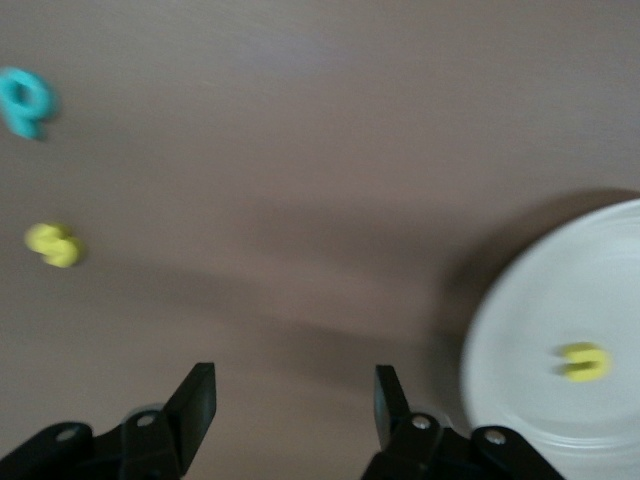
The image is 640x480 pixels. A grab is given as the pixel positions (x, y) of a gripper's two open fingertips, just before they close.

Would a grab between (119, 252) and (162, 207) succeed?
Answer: No

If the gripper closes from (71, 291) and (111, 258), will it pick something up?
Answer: No

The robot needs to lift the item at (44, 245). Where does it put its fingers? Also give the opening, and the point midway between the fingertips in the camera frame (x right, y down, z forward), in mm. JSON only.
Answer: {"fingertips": [[40, 265], [79, 221]], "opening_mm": 41, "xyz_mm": [-160, 1, 233]}

